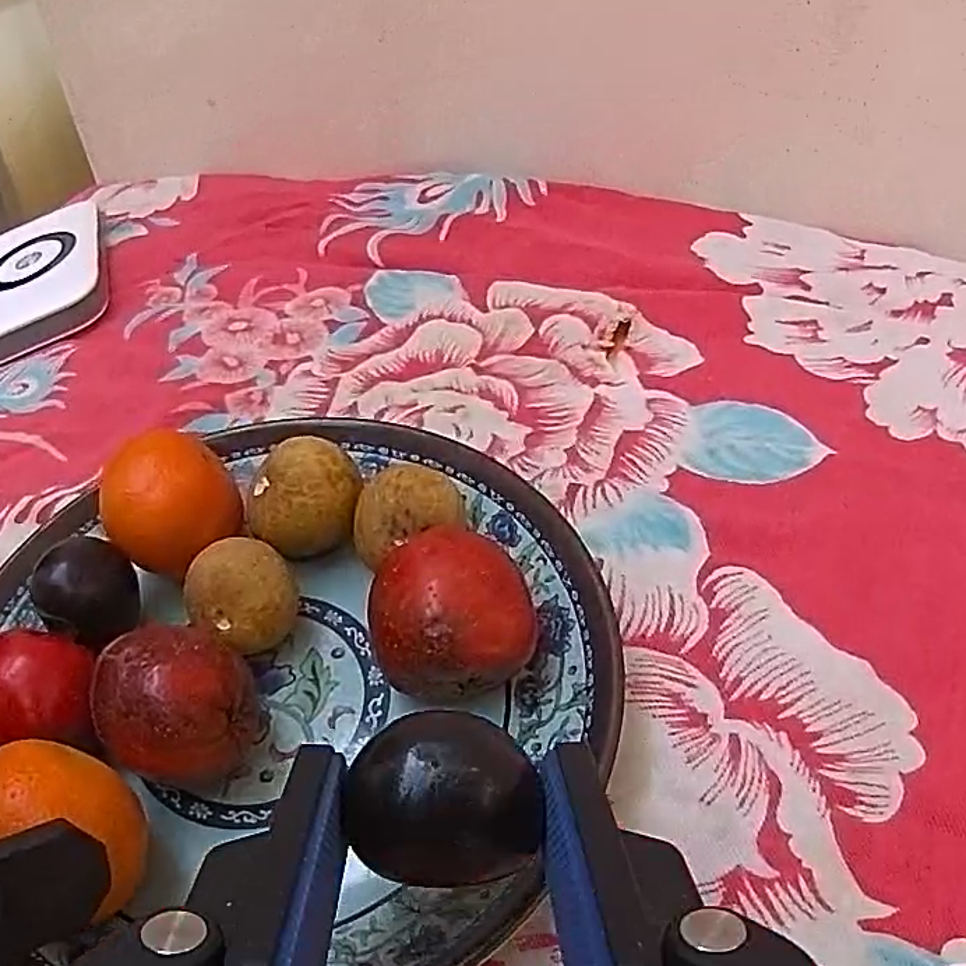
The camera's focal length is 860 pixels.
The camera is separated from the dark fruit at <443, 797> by 11.1 cm.
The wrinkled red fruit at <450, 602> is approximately 3.0 cm in width.
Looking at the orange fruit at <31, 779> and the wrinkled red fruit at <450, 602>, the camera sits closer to the orange fruit.
